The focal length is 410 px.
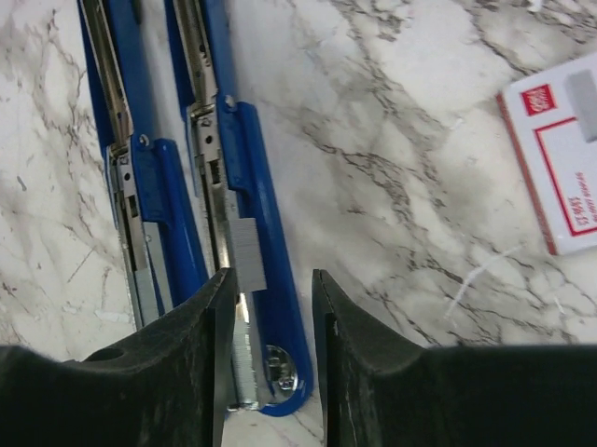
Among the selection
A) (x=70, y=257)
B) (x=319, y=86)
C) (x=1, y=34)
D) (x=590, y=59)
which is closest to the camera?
(x=590, y=59)

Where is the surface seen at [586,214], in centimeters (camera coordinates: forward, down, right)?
(14.7, -0.3, 10.4)

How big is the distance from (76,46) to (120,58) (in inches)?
2.87

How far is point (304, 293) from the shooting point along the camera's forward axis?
0.193 m

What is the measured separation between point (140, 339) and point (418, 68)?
159mm

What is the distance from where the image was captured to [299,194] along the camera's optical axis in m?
0.196

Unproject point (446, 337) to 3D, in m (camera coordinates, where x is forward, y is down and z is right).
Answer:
(0.171, 0.048, 0.062)

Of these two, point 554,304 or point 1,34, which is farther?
point 1,34

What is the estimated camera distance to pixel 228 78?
19.3 cm

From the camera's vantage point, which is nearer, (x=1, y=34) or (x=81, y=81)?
(x=81, y=81)

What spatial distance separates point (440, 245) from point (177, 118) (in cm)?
15.3

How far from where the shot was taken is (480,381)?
32mm

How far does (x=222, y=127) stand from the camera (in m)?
0.180

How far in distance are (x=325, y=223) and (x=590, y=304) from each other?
11.0 cm

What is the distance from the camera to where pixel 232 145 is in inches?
7.26

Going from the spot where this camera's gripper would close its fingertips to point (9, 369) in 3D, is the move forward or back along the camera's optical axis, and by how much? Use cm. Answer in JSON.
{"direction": "back", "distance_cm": 11.6}

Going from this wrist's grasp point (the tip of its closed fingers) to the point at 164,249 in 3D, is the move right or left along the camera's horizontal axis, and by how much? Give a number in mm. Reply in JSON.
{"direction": "left", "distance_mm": 59}

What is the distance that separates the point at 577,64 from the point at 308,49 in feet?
0.369

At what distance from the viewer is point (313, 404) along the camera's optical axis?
190 millimetres

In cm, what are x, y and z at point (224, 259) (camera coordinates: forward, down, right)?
(17.7, 1.6, -3.3)

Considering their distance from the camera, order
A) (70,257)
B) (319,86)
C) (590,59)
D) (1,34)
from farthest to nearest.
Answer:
(1,34)
(70,257)
(319,86)
(590,59)

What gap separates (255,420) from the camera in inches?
7.86

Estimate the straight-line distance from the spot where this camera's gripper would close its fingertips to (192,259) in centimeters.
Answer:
7.4

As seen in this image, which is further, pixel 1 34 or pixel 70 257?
pixel 1 34

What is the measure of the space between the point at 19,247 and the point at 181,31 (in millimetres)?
182

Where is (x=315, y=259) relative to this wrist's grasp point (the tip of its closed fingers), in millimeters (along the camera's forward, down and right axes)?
(43, -3, 16)

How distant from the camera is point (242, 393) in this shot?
0.168 metres
